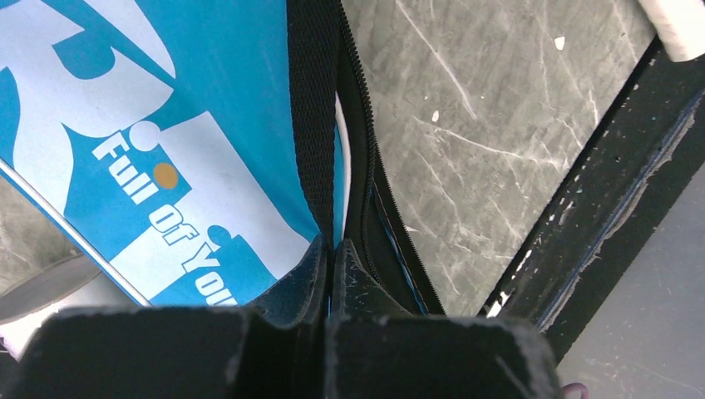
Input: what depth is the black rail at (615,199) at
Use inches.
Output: 12.6 in
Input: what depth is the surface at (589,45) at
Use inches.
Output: 10.4 in
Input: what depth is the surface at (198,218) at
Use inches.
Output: 6.8 in
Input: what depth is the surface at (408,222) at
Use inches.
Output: 11.2 in
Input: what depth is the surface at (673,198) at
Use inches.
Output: 13.0 in
